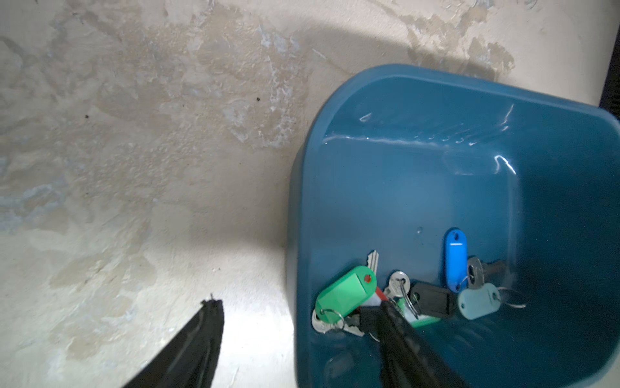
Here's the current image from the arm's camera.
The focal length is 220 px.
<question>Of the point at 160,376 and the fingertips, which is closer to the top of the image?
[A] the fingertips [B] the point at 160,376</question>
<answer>[A]</answer>
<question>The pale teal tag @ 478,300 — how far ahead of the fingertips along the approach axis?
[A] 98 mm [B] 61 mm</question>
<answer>[B]</answer>
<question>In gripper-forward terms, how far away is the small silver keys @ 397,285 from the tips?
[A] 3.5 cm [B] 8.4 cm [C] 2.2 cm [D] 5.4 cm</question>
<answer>[D]</answer>
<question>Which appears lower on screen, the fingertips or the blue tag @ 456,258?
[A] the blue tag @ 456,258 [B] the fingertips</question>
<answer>[B]</answer>
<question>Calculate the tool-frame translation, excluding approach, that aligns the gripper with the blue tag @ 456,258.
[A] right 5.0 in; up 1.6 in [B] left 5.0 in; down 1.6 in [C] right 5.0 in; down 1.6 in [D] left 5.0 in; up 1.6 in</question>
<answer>[C]</answer>
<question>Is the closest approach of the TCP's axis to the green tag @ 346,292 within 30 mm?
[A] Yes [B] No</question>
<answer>[B]</answer>
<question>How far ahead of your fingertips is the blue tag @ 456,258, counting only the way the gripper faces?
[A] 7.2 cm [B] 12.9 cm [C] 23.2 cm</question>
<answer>[A]</answer>
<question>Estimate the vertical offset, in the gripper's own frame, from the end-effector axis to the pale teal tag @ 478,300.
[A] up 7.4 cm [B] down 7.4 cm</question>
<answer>[B]</answer>
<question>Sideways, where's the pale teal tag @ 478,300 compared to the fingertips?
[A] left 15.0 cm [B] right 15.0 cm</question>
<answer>[B]</answer>
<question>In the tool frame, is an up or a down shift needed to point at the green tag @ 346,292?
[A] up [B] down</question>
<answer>[B]</answer>
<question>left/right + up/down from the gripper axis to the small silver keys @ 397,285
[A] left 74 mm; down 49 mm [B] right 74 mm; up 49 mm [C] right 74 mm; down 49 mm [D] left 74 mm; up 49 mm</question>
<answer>[C]</answer>
